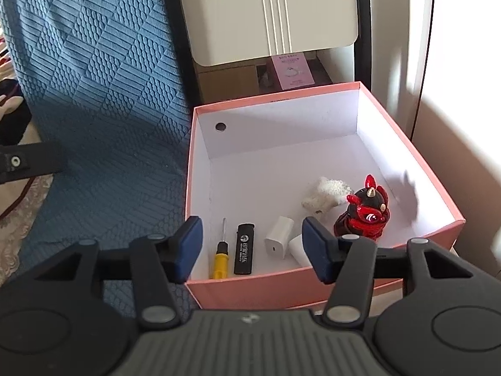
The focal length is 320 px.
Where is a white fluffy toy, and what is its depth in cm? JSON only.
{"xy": [326, 191], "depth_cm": 43.3}
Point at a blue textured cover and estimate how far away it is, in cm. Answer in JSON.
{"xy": [98, 68], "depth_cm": 52.6}
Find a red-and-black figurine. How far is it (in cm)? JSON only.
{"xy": [364, 210], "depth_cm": 37.3}
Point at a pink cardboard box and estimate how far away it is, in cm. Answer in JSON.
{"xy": [247, 287], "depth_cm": 28.7}
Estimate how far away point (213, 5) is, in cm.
48.1
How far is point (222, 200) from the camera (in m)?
0.52
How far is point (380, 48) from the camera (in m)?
0.71
